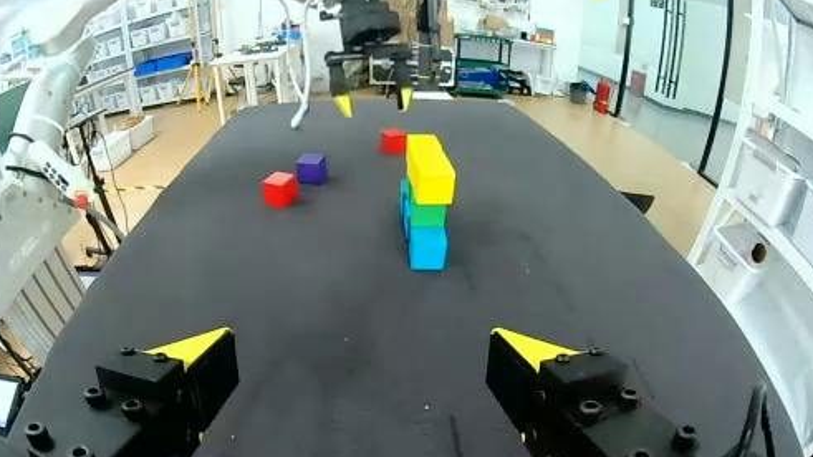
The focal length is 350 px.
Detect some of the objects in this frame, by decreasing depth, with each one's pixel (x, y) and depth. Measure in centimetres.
1. white storage bin: [143, 133], 282.7 cm
2. white storage bin: [118, 149], 245.7 cm
3. white table: [277, 60], 224.3 cm
4. red cube: [393, 141], 53.0 cm
5. purple cube: [312, 168], 44.3 cm
6. red cube: [280, 189], 39.3 cm
7. blue block: [428, 245], 30.5 cm
8. green block: [421, 216], 29.9 cm
9. yellow block: [431, 176], 28.3 cm
10. yellow block: [530, 350], 8.3 cm
11. yellow block: [187, 350], 8.1 cm

